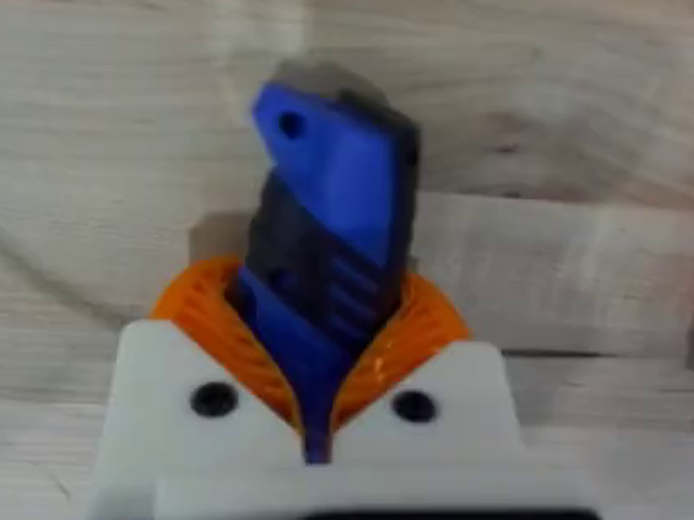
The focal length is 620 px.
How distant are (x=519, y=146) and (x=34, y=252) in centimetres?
15.5

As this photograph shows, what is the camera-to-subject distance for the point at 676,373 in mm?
242

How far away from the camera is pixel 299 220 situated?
0.164 metres

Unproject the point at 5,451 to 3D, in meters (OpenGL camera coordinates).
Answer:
(-0.128, -0.072, -0.225)

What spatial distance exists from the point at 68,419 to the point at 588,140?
0.661 feet

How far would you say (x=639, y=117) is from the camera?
0.192 metres

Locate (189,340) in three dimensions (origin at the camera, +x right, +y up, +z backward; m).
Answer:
(-0.039, -0.020, -0.152)

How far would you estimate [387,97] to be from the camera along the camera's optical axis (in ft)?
0.589

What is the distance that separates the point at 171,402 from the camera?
0.134 m

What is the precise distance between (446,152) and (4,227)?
5.45 inches

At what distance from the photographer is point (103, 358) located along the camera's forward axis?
0.210m

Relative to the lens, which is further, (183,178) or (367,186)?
(183,178)

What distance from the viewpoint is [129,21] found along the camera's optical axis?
6.35 inches

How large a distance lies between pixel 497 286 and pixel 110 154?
5.21 inches

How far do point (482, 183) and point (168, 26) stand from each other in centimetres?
10.4

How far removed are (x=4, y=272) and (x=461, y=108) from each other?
15.2 centimetres

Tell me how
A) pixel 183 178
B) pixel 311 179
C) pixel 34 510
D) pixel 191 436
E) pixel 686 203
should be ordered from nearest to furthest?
pixel 191 436 → pixel 311 179 → pixel 183 178 → pixel 686 203 → pixel 34 510

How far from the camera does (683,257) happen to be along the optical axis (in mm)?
218

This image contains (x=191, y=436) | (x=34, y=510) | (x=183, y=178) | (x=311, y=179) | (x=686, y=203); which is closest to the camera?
(x=191, y=436)

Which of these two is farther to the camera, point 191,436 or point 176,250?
point 176,250

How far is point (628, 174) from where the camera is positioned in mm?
200

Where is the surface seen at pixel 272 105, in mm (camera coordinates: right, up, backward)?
(-20, 41, -161)

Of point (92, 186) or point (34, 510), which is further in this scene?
point (34, 510)
